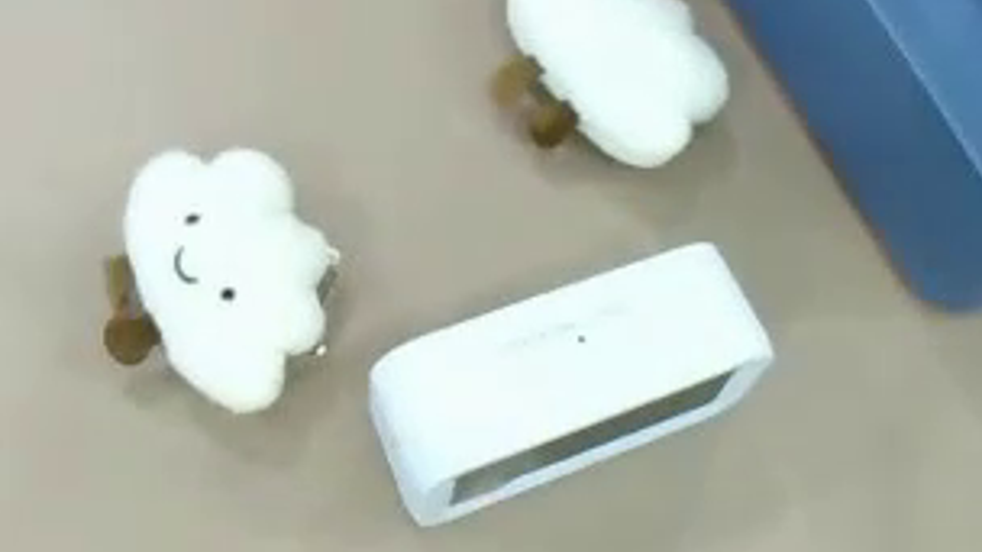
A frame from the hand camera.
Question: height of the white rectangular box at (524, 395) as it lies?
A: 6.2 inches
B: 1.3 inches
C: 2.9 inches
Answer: C: 2.9 inches

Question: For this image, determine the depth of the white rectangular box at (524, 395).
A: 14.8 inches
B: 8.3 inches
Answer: A: 14.8 inches

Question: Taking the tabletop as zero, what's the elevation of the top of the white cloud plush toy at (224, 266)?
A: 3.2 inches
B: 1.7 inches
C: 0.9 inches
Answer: B: 1.7 inches

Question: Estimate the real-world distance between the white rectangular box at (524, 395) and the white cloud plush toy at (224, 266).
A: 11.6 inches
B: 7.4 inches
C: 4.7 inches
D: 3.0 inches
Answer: C: 4.7 inches

